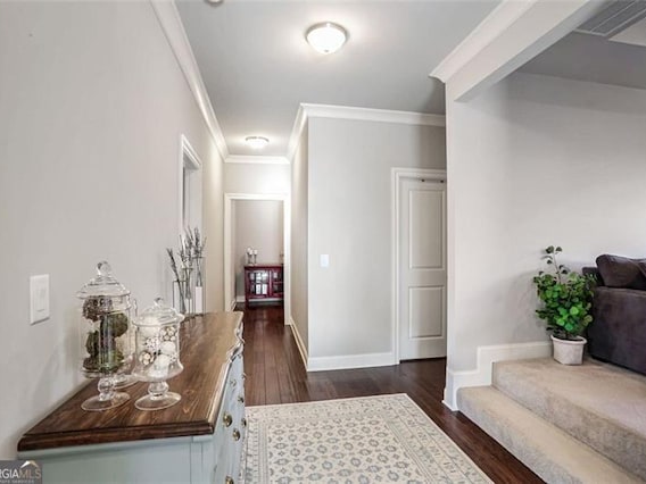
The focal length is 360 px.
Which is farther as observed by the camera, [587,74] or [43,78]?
[587,74]

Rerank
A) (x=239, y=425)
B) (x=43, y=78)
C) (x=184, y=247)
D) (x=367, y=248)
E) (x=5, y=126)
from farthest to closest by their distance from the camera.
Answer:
(x=367, y=248), (x=184, y=247), (x=239, y=425), (x=43, y=78), (x=5, y=126)

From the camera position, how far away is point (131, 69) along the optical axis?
1.71 metres

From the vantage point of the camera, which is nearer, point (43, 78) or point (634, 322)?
point (43, 78)

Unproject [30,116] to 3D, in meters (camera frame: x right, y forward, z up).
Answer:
(-0.79, 0.99, 0.34)

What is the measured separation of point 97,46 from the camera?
4.54 feet

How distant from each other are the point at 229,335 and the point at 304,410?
4.05 ft

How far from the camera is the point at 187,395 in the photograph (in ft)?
3.67

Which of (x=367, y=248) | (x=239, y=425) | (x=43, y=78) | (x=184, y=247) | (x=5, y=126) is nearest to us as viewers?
(x=5, y=126)

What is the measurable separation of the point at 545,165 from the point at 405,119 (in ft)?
4.97

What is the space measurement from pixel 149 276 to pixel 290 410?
59.4 inches

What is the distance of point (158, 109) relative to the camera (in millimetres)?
2149

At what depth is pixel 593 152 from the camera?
3.03 metres

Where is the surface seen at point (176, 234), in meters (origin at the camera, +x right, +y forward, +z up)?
(-1.04, 2.60, 0.05)

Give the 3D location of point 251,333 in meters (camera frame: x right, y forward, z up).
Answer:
(-1.02, 5.21, -1.32)

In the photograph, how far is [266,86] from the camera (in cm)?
326

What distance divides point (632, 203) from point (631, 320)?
125cm

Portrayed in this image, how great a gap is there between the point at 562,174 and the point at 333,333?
257cm

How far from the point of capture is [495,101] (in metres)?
2.85

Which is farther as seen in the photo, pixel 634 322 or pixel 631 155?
pixel 631 155

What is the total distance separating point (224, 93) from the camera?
3.43 meters

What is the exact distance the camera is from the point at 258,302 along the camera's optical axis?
7.62 metres

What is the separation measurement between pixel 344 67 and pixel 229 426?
2.63 metres
